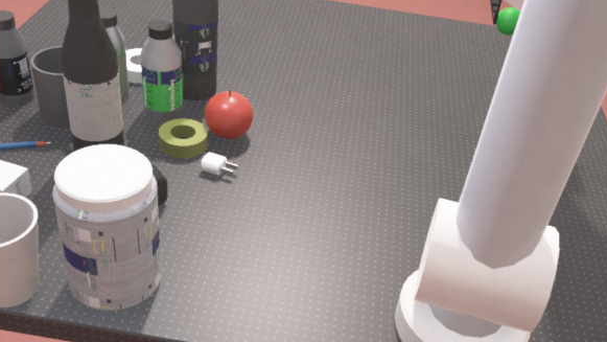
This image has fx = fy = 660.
[request] Depth-wise, which is further back, the jar seen at [109, 226] or the bottle seen at [90, 66]?
[reply] The bottle
[request] Depth-wise, which is further back, pixel [371, 264] or the cup seen at [3, 264]?
[reply] Pixel [371, 264]
[request] Depth-wise, which is further back, pixel [143, 176] or pixel [303, 62]?
[reply] Pixel [303, 62]
[request] Depth-wise, which is further back, pixel [511, 288] or pixel [21, 88]?
[reply] Pixel [21, 88]
